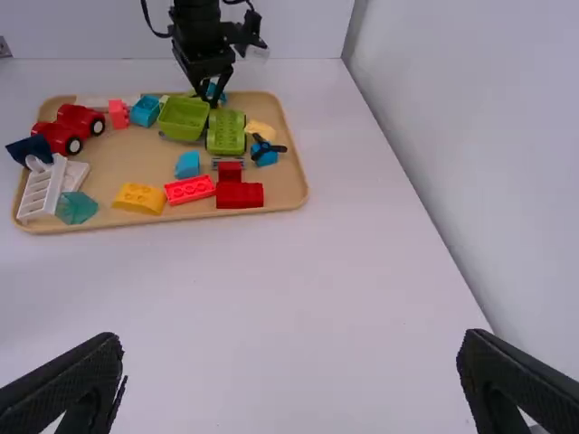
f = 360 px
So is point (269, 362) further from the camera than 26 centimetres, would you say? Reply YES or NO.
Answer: YES
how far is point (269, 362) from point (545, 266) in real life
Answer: 32.4 centimetres
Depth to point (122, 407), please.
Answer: 33.6 centimetres
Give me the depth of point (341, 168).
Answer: 57.2 centimetres
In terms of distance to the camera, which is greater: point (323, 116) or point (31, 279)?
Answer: Point (323, 116)
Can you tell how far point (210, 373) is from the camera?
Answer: 36.4 centimetres
